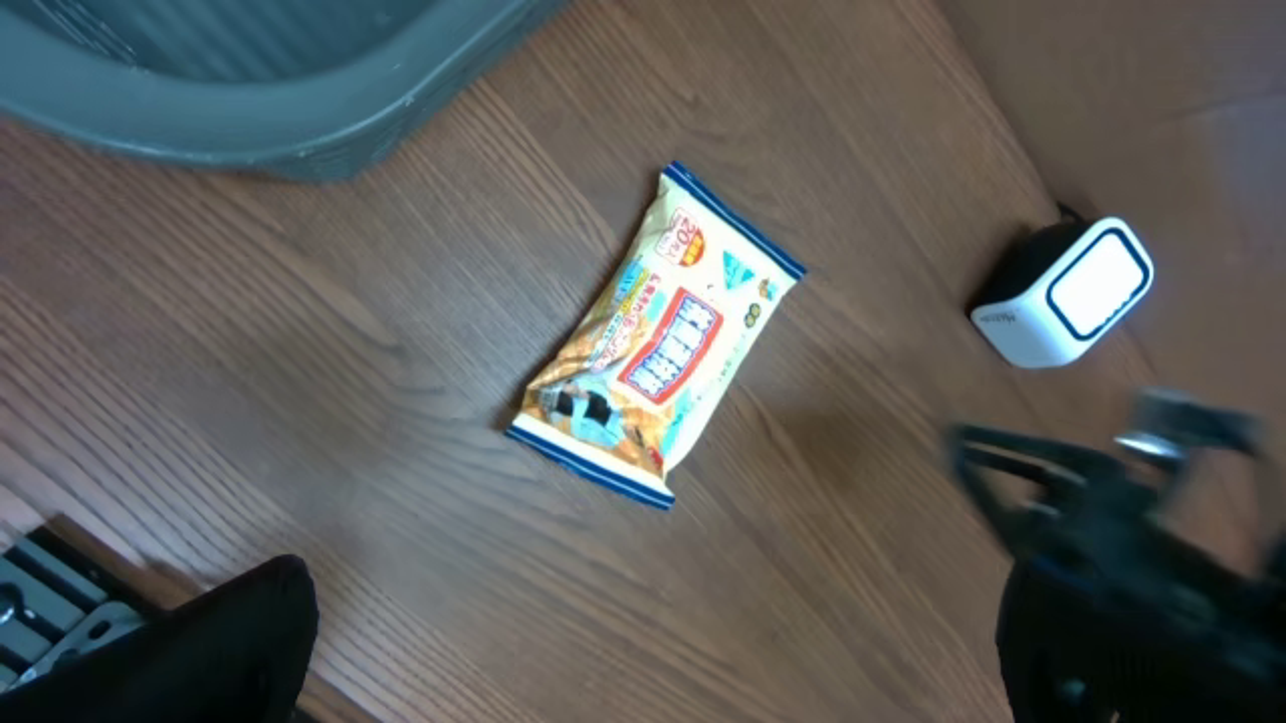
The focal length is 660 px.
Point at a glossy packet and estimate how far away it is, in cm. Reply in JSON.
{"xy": [623, 398], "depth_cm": 45.5}
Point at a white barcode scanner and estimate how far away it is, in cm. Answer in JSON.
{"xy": [1069, 280], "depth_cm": 54.9}
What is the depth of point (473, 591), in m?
0.45
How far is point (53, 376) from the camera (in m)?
0.36
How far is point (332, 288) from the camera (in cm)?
40.7
